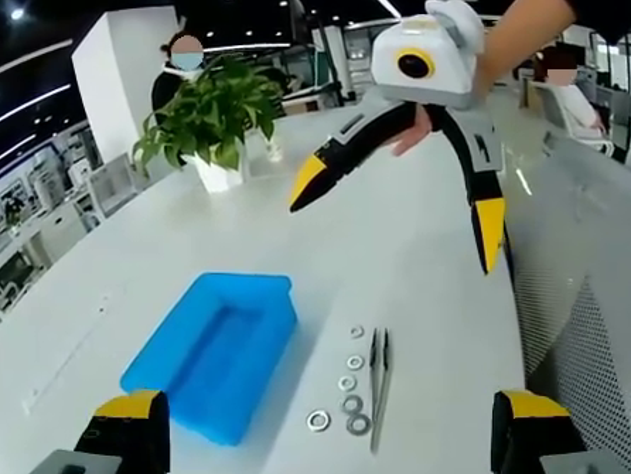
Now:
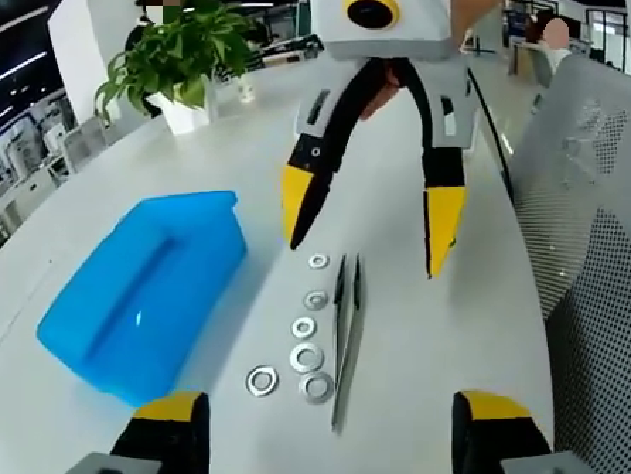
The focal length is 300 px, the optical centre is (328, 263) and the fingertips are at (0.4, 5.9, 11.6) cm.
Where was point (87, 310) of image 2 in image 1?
[162, 365]
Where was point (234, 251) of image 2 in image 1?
[287, 323]
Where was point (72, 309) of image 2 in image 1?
[151, 363]
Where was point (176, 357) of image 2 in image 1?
[249, 406]
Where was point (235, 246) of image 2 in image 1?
[288, 319]
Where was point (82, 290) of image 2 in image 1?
[159, 349]
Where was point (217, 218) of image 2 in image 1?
[274, 298]
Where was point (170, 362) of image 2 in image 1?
[246, 410]
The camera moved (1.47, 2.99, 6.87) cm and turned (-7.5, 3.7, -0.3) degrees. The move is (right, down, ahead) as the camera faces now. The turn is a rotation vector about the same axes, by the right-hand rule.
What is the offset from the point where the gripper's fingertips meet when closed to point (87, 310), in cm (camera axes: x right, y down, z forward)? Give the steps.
Same point in image 1: (162, 365)
Lens distortion: too large to triangulate
Depth by eye ≈ 18.7 cm
Right of the camera ≈ -20.1 cm
Down from the camera ≈ 3.9 cm
Offset = (right, down, depth) - fingertips = (-20.1, 3.9, 18.7) - (0.4, 5.9, 11.6) = (-20.5, -2.0, 7.1) cm
Between the fingers? no
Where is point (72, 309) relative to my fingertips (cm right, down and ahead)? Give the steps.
Same point in image 1: (151, 363)
Lens distortion: too large to triangulate
Depth by eye ≈ 17.4 cm
Right of the camera ≈ -20.6 cm
Down from the camera ≈ 3.7 cm
Offset = (right, down, depth) - fingertips = (-20.6, 3.7, 17.4) - (0.4, 5.9, 11.6) = (-21.0, -2.2, 5.8) cm
Between the fingers? no
